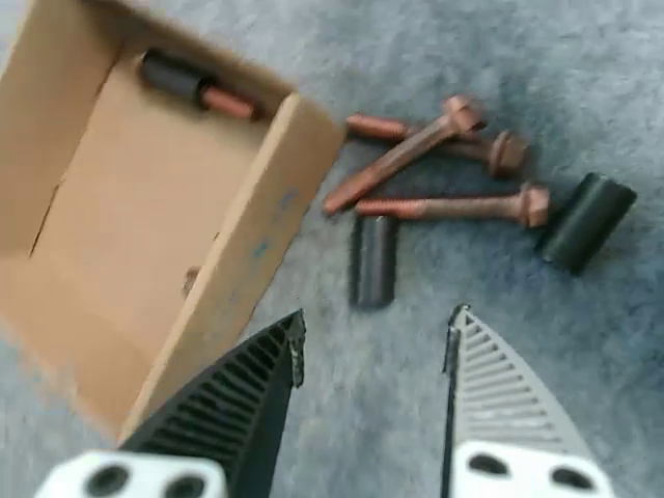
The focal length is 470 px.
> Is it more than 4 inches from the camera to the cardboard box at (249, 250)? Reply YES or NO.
YES
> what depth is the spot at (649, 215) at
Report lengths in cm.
16.5 centimetres
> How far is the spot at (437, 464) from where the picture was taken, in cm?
19.1 centimetres
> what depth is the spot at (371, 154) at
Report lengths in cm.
20.6 centimetres
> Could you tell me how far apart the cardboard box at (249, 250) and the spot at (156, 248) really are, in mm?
81 millimetres
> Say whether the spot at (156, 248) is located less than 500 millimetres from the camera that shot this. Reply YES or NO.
YES
